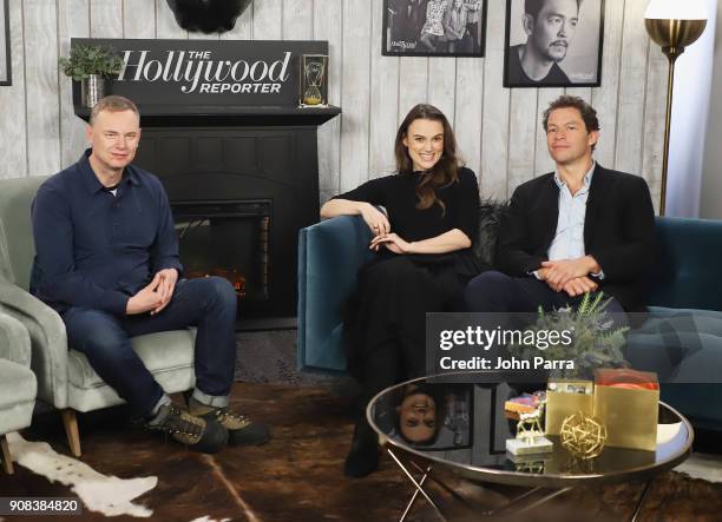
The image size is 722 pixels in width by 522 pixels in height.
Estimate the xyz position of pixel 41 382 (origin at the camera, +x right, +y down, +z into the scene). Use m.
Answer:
(-0.97, 0.37, 3.28)

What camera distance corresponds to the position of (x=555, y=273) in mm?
3666

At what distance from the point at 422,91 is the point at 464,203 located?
1402mm

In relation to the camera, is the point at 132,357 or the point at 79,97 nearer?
the point at 132,357

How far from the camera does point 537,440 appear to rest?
245cm

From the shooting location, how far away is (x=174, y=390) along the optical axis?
3455mm

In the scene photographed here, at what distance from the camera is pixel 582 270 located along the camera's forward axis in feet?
12.0

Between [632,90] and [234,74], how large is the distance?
1974mm

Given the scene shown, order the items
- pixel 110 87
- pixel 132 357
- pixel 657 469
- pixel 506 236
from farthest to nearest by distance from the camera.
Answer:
pixel 110 87 → pixel 506 236 → pixel 132 357 → pixel 657 469

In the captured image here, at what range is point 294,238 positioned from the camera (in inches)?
193

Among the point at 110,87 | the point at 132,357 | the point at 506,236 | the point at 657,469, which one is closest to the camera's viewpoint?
the point at 657,469

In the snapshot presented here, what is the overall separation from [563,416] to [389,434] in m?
0.40

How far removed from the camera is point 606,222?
3721 mm

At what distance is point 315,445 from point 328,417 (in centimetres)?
29

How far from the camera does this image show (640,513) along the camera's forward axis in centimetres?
290

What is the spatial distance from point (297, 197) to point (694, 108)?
2.11 meters

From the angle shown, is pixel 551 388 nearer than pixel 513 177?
Yes

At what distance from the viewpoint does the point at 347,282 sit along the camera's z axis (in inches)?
144

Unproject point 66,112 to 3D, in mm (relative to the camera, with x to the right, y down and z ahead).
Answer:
(-1259, -636, 4637)

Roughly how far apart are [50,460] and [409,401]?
3.98 ft

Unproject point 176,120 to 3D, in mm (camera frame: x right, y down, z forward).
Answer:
(-784, -596, 4602)

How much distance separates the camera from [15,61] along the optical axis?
4.53 m

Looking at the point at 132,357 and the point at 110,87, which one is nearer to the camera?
the point at 132,357
